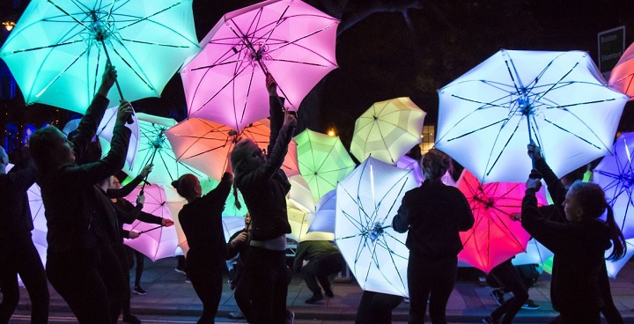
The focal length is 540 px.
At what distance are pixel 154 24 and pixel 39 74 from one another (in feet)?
3.20

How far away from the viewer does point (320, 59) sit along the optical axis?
5.56 m

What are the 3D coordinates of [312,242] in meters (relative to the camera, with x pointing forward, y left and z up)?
(7.66, 0.07, -1.15)

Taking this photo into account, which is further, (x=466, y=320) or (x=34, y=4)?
(x=466, y=320)

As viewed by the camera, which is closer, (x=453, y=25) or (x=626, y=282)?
(x=626, y=282)

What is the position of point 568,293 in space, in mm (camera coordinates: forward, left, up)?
(3711, -1740, -911)

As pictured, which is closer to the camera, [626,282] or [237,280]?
[237,280]

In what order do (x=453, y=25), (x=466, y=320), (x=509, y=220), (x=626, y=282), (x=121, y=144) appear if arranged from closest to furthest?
(x=121, y=144) < (x=509, y=220) < (x=466, y=320) < (x=626, y=282) < (x=453, y=25)

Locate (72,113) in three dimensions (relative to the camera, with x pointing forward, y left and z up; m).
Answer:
(18.70, 8.52, 1.70)

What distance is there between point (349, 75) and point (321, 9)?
6518 millimetres

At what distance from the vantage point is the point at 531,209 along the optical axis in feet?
12.4

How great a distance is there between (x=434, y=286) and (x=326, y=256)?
3.10 meters

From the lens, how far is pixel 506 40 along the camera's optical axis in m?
14.5

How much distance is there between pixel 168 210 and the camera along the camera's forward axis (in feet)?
24.2

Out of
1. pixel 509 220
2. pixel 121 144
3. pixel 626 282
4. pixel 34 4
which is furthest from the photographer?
pixel 626 282

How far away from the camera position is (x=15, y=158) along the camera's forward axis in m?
13.2

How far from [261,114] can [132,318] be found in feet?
10.4

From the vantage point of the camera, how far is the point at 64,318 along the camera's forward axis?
7.11 metres

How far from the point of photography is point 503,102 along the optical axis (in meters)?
4.61

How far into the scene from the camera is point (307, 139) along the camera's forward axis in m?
8.56

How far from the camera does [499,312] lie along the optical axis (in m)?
6.12

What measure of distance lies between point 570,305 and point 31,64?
4376 mm

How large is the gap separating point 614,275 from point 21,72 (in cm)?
551
